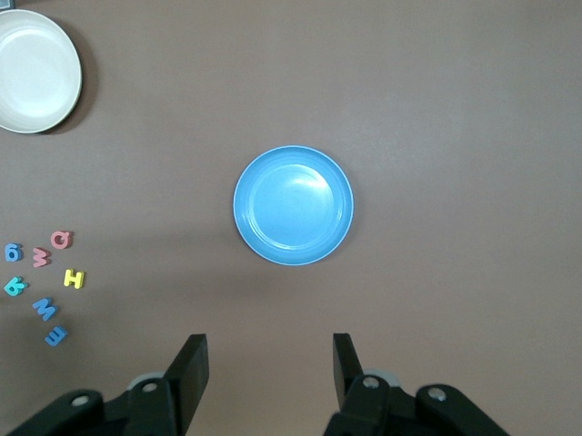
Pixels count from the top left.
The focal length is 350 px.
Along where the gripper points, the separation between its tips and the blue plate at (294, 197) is 438 millimeters.
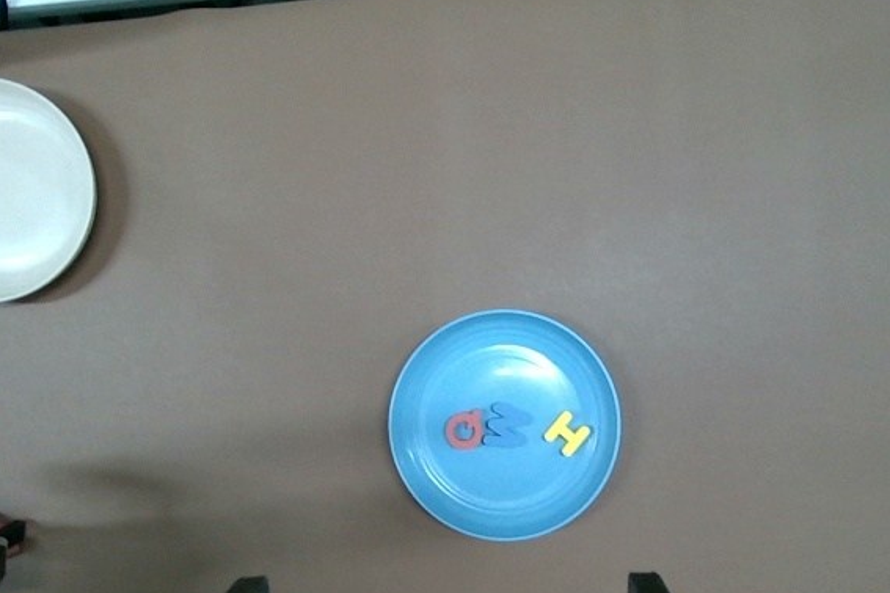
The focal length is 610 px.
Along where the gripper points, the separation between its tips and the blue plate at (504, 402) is 370 millimeters.
